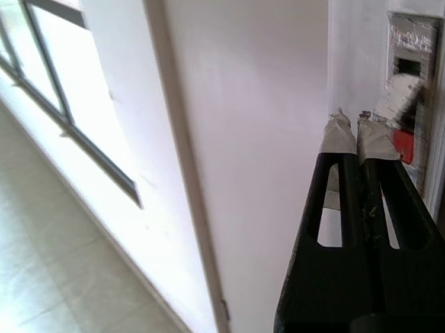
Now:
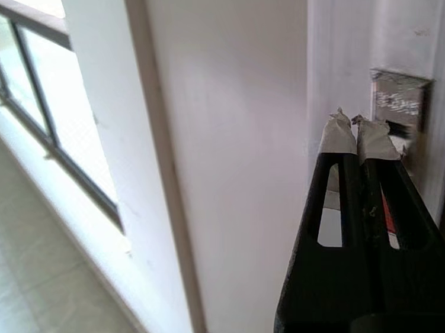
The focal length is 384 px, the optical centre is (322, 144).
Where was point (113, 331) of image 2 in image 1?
[133, 300]
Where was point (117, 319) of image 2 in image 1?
[136, 289]
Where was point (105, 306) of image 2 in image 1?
[124, 277]
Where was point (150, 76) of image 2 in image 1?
[164, 50]
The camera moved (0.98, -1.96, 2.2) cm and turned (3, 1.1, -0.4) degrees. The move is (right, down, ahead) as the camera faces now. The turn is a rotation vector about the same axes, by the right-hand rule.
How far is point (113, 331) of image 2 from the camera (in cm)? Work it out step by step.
In image 1: (133, 300)
Lens distortion: small
Corrected for the turn = (133, 300) rotated by (-3, -1.1, 0.4) degrees = (118, 324)
Disparity in y = 324 - 331 = -7 px, too small to triangulate
Depth by eye ~ 166.7 cm
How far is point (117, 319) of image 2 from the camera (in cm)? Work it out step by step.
In image 1: (136, 289)
Lens distortion: small
Corrected for the turn = (136, 289) rotated by (-3, -1.1, 0.4) degrees = (122, 313)
Disparity in y = 313 - 319 = -6 px, too small to triangulate
Depth by eye ~ 171.0 cm
